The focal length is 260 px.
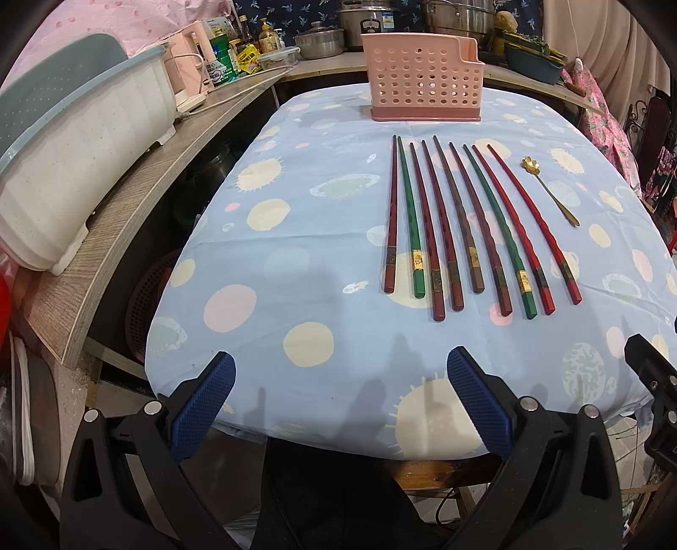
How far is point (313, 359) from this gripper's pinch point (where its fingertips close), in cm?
4.5

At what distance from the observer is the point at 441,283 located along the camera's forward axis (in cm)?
18.2

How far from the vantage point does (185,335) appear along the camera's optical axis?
191 mm

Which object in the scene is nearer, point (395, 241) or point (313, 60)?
point (395, 241)

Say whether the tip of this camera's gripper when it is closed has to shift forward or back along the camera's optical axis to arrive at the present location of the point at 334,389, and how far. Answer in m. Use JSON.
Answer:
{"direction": "forward", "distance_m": 0.023}

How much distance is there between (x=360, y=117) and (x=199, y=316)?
373mm

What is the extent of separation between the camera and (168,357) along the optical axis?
0.594 ft

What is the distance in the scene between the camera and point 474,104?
0.312 metres

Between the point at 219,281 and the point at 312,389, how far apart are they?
5.14 inches

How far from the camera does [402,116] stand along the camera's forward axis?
344 mm

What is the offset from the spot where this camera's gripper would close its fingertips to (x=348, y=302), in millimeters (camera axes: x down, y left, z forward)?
(-14, -7, 57)

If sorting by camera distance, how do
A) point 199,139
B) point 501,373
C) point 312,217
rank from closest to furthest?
point 501,373 < point 312,217 < point 199,139

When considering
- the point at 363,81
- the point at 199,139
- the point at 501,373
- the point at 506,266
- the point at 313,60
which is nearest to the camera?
the point at 501,373

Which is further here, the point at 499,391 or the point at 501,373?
the point at 501,373

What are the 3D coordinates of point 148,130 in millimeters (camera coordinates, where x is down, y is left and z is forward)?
(-226, 302, 281)

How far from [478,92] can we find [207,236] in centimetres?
44.2

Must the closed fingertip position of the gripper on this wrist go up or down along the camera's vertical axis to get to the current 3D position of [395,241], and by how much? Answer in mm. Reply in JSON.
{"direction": "up", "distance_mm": 62}

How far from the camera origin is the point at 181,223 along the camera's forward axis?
22.32 inches

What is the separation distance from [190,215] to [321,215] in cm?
48.6

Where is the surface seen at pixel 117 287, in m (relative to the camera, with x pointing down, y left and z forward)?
(0.030, 0.527, 0.451)

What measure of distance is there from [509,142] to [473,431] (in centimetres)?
36.7

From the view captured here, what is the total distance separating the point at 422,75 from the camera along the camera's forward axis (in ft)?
0.923

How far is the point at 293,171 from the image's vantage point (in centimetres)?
29.8

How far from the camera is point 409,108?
1.086 ft

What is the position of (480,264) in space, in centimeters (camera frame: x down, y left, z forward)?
(-0.8, -11.3, 18.7)

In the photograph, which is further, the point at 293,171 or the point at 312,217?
the point at 293,171

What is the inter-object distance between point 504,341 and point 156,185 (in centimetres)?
37.2
